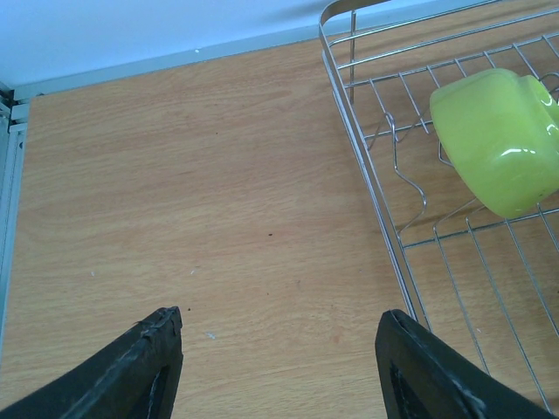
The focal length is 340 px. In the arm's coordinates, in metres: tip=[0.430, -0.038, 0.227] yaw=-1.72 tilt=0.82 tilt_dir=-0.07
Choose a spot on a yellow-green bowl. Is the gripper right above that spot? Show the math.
Yellow-green bowl: at (495, 117)
Spot straight below the gripper: (300, 334)
Gap right in the picture ≈ 0.127 m
Gap up in the picture ≈ 0.127 m
Picture right, in the arm's axes = (cos(yaw), sin(yaw)) = (cos(-1.72), sin(-1.72)) = (-0.149, -0.989)
Picture up, in the arm's axes = (-sin(yaw), cos(yaw)) = (0.989, -0.149)
Move = gap right · picture right + gap up · picture up = 0.127 · (-0.149, -0.989) + 0.127 · (0.989, -0.149) = (0.107, -0.145) m
Target = tip + move = (0.430, -0.038) + (0.107, -0.145) = (0.537, -0.183) m
Distance to move = √(0.107² + (-0.145)²) = 0.180 m
Lined up (within 0.02 m)? 0.180 ≥ 0.02, so no
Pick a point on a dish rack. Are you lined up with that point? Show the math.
Dish rack: at (478, 277)
Spot straight below the gripper: (300, 334)
Gap right in the picture ≈ 0.155 m
Gap up in the picture ≈ 0.049 m
Picture right, in the arm's axes = (cos(yaw), sin(yaw)) = (cos(-1.72), sin(-1.72)) = (-0.149, -0.989)
Picture up, in the arm's axes = (-sin(yaw), cos(yaw)) = (0.989, -0.149)
Move = gap right · picture right + gap up · picture up = 0.155 · (-0.149, -0.989) + 0.049 · (0.989, -0.149) = (0.025, -0.161) m
Target = tip + move = (0.430, -0.038) + (0.025, -0.161) = (0.455, -0.199) m
Distance to move = √(0.025² + (-0.161)²) = 0.163 m
Lined up (within 0.02 m)? 0.163 ≥ 0.02, so no
